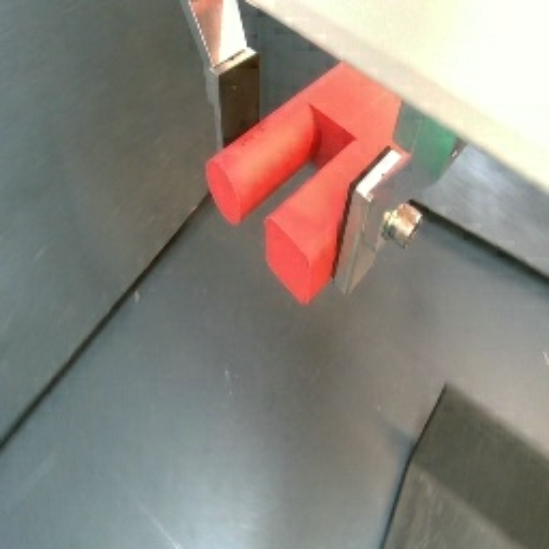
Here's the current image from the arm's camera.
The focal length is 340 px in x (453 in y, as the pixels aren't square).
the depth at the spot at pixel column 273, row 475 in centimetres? About 19.9 centimeters.
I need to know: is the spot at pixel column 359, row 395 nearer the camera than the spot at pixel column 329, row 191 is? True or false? False.
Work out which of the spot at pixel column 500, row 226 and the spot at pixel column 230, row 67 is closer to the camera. The spot at pixel column 230, row 67.
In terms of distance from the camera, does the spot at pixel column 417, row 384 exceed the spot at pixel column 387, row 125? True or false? True.
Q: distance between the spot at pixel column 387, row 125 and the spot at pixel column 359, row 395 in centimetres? About 12.7 centimeters.
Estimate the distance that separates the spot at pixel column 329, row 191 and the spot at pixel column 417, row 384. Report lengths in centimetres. About 13.5 centimeters.
